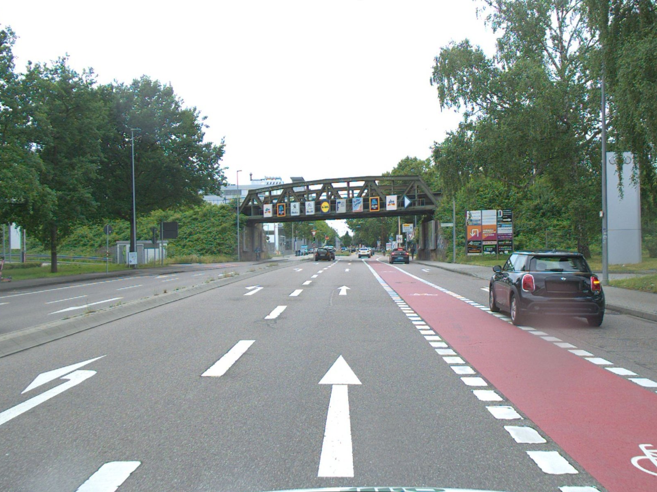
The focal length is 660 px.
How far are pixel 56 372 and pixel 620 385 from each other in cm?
664

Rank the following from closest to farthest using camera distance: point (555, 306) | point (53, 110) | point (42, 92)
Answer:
point (555, 306) → point (42, 92) → point (53, 110)

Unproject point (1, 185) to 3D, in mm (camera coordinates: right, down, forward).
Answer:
(-16659, -2939, 34592)

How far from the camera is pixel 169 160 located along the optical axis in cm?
5263

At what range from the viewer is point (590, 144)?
35372mm

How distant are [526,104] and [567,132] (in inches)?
128

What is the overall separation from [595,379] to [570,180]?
3283 centimetres

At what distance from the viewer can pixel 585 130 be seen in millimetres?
36147

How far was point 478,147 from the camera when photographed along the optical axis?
35.3 meters

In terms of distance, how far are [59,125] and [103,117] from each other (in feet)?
9.22

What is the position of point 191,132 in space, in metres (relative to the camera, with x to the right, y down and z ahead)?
(-10.87, -8.65, 53.33)

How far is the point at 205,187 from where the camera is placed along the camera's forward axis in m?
55.0

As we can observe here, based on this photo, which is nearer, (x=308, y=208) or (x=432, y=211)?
(x=432, y=211)

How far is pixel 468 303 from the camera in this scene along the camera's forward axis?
1765 centimetres

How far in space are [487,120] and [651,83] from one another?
19969 millimetres

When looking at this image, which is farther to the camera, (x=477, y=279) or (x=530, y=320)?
(x=477, y=279)

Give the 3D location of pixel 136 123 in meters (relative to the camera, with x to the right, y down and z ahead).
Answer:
(-14.94, -9.14, 52.27)

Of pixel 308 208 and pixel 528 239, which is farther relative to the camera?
pixel 308 208

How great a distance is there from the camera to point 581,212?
3618cm

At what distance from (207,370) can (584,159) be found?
3569 centimetres

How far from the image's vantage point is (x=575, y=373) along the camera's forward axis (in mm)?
8023

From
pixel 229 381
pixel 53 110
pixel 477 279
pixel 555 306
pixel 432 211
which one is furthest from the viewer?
pixel 432 211

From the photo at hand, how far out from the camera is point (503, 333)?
11.6 metres
